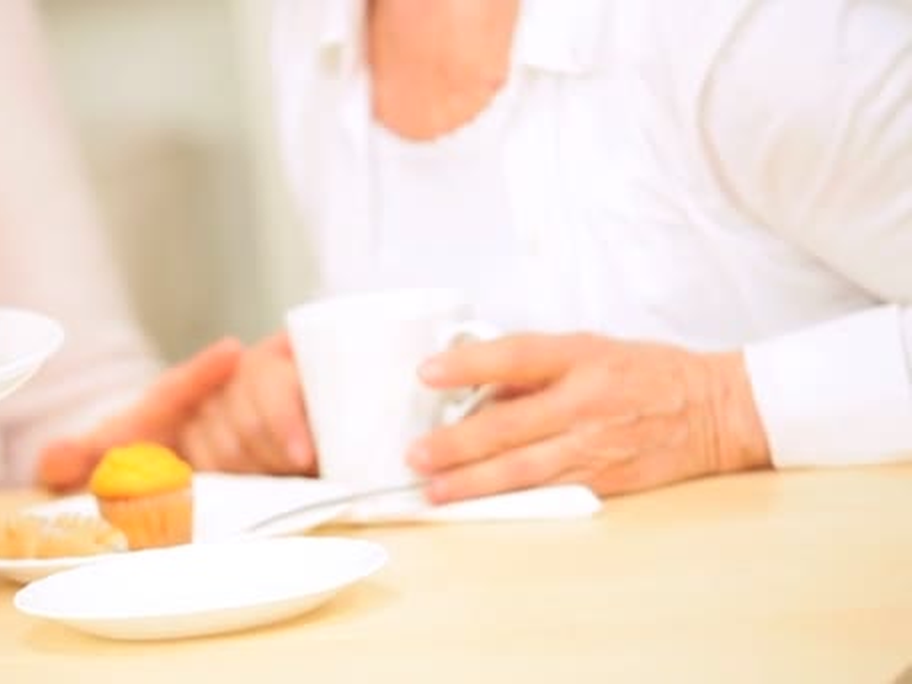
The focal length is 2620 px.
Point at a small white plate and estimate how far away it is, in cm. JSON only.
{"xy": [211, 517], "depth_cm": 117.6}
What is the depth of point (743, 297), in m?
1.319
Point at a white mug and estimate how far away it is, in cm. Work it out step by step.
Location: (377, 379)
Edge pixels: (341, 483), (409, 291)
Apparent size = sqrt((409 - 341)^2 + (483 - 291)^2) = 204 px
Real size ≈ 9.3 cm
Distance = focal length * real size / apparent size = 2620 * 9.3 / 204 = 119.4 cm
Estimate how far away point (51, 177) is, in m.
1.566
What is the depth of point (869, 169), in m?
1.190
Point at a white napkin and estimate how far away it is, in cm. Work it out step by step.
Location: (481, 507)
Edge pixels: (341, 517), (599, 501)
Apparent size = sqrt((599 - 341)^2 + (517 - 501)^2) = 258 px
Real size ≈ 11.4 cm
Distance = focal length * real size / apparent size = 2620 * 11.4 / 258 = 115.8 cm
